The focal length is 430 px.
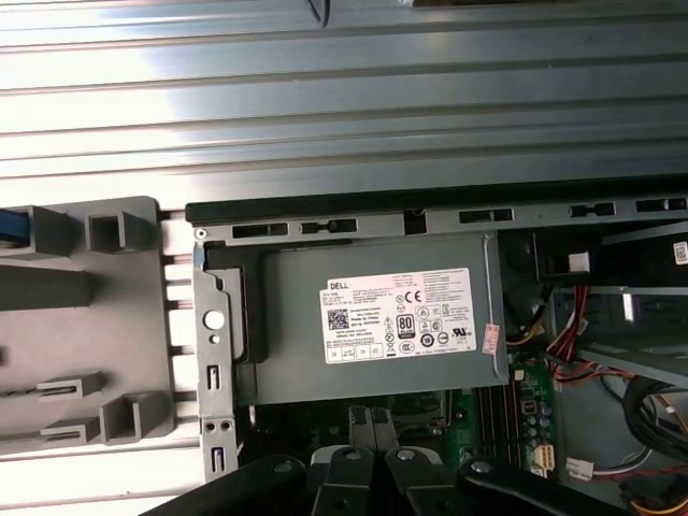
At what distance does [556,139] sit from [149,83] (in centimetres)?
36.8

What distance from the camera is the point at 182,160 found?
0.374 meters

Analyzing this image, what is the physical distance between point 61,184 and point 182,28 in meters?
0.176

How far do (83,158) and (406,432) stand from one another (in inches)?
14.37

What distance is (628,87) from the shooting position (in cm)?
38.5

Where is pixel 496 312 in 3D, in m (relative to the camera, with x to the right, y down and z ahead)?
(0.079, 0.024, 0.217)

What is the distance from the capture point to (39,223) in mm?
331

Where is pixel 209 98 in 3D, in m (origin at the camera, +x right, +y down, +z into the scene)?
(-0.118, -0.149, 0.377)

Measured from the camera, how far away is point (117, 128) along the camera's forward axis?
375 millimetres

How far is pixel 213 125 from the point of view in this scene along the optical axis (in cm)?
37.6

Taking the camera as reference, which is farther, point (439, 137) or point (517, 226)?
point (439, 137)

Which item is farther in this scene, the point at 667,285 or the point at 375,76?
the point at 375,76

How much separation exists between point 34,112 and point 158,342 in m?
0.233

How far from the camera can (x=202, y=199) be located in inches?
14.66

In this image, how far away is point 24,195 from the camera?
0.370 meters

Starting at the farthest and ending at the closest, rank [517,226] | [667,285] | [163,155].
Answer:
[163,155]
[667,285]
[517,226]

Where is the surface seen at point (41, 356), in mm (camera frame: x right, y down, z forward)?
(-254, 76, 357)

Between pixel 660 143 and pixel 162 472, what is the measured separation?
527 millimetres

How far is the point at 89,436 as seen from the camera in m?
0.335

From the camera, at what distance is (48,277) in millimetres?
311

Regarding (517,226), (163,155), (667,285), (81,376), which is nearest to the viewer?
(517,226)

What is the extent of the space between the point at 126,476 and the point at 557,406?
0.373 meters

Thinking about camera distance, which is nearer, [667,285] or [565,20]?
[667,285]
